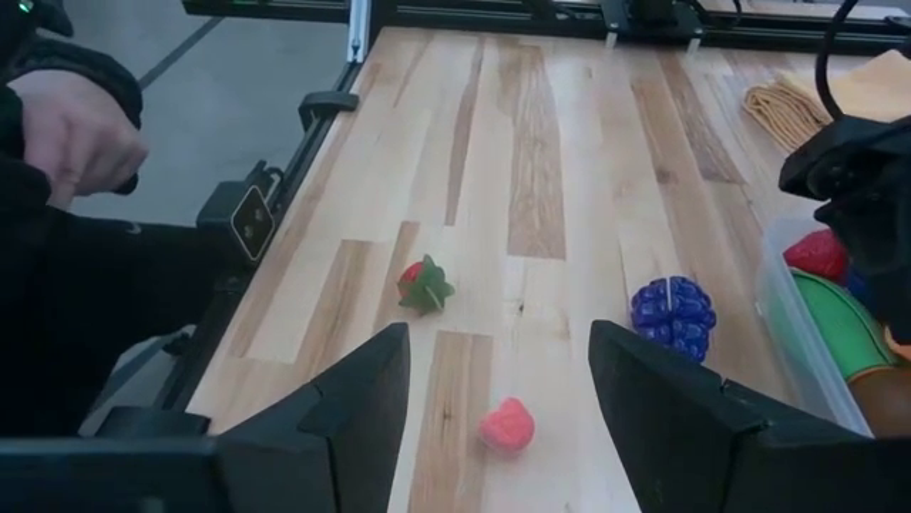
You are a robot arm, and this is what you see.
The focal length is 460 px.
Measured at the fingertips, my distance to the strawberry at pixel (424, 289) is 20.2 centimeters.
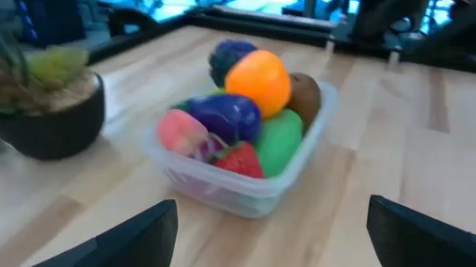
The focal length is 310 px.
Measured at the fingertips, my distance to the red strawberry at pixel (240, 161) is 9.3 centimeters.
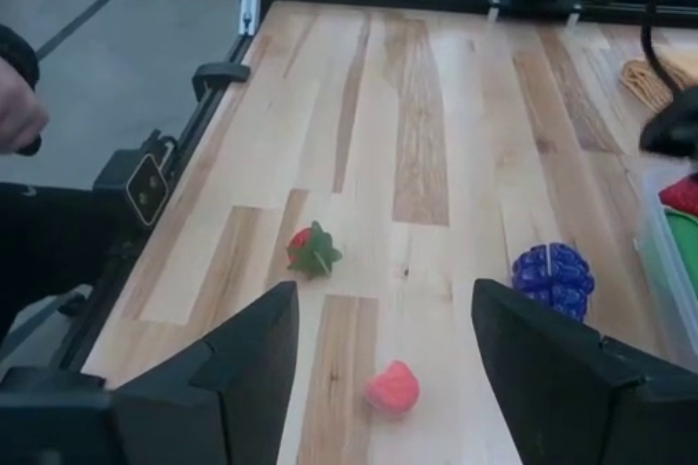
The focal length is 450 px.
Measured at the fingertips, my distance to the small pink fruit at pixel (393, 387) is 15.7 centimeters.
